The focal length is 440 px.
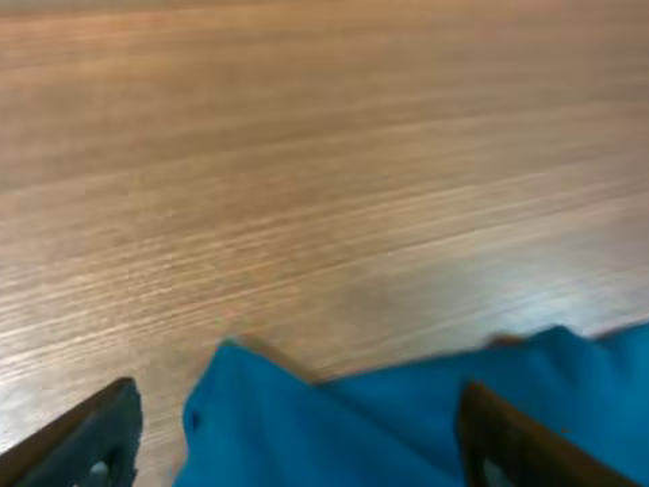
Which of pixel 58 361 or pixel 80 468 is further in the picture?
pixel 58 361

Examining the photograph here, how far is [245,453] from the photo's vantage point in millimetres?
177

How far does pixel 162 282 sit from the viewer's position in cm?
19.2

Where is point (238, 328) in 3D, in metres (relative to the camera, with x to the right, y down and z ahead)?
(-0.039, 0.038, 0.194)

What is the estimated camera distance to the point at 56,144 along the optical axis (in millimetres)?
199

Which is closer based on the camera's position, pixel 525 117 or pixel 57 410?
pixel 57 410

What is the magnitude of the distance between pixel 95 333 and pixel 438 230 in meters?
0.172

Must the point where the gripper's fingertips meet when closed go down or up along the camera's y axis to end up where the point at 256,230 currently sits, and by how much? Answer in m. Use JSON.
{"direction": "up", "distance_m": 0.040}

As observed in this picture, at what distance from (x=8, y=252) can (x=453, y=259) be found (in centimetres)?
20.9

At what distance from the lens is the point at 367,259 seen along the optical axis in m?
0.220

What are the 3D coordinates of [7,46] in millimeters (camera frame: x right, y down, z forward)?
(-158, -98, 208)

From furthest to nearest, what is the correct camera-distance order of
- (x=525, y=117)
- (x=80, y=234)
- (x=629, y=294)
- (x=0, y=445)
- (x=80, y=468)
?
1. (x=525, y=117)
2. (x=629, y=294)
3. (x=80, y=234)
4. (x=0, y=445)
5. (x=80, y=468)

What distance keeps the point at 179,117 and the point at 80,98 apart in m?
0.048

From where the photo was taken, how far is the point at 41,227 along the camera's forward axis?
18.6 cm

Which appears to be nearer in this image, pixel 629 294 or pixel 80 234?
pixel 80 234

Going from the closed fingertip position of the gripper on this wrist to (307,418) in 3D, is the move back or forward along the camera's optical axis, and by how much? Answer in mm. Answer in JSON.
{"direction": "forward", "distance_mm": 92}

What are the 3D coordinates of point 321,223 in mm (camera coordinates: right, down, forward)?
(-2, -10, 220)

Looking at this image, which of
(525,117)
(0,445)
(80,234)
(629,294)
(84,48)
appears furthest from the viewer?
(525,117)

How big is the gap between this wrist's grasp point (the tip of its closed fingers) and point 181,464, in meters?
0.107

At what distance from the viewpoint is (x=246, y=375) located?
7.33 inches

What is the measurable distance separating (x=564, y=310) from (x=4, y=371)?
0.868ft

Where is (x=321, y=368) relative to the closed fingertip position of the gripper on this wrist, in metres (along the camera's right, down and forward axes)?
(0.004, 0.022, 0.102)

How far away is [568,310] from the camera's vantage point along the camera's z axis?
0.239 meters

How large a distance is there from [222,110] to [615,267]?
0.772 ft

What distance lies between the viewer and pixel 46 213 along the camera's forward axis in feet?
0.620

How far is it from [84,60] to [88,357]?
0.149 metres

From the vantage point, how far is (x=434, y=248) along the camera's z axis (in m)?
0.231
